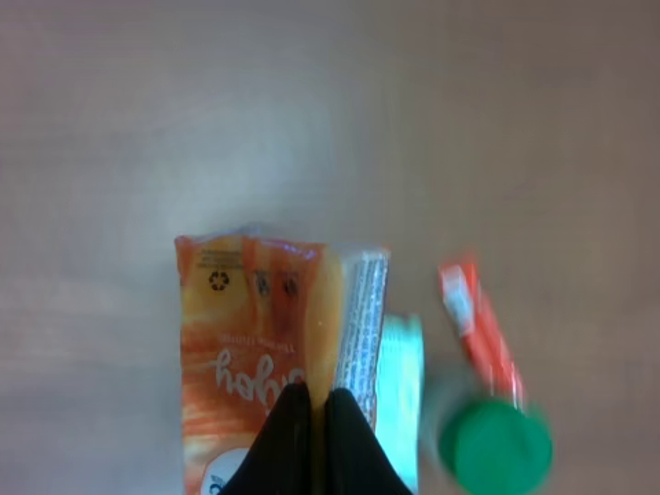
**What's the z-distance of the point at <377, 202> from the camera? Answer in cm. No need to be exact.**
About 33 cm

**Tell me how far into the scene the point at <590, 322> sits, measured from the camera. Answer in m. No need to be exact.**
About 0.37 m

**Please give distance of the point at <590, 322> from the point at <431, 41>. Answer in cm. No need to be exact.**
About 26 cm

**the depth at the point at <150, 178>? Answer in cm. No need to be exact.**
About 29 cm

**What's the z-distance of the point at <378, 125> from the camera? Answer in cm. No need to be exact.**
About 32 cm

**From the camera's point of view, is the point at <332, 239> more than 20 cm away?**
Yes

